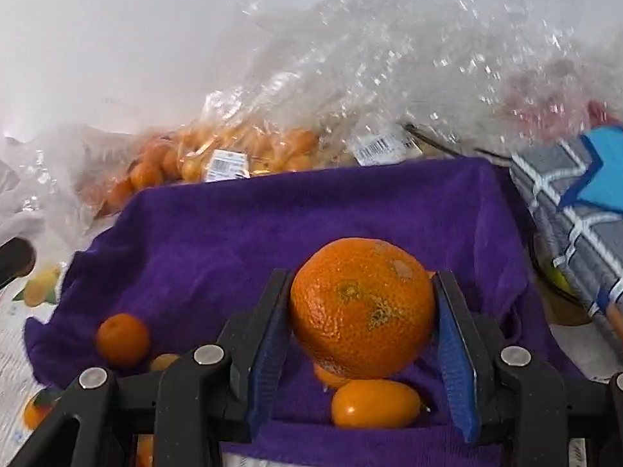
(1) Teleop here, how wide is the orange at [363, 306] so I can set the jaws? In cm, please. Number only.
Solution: 3.9
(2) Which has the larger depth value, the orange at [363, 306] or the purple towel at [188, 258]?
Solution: purple towel
